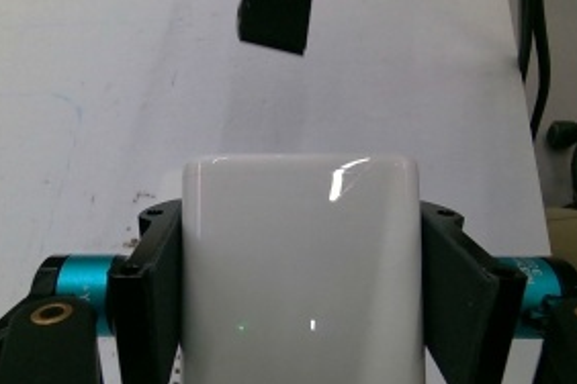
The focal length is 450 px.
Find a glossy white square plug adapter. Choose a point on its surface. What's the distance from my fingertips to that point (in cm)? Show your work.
Where the fingertips would meet: at (293, 258), depth ~ 11.4 cm
Glossy white square plug adapter: at (305, 348), depth ~ 7.6 cm
Forward = object depth - fingertip depth = 7.6 - 11.4 = -3.8 cm
Right of the fingertips ~ -0.1 cm
Down from the fingertips ~ 1.3 cm
Total distance = sqrt(forward**2 + right**2 + down**2) = sqrt((-3.8)**2 + (-0.1)**2 + 1.3**2) = 4.0 cm
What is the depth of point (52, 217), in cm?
29.0
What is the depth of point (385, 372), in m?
0.08
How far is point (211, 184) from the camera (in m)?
0.08
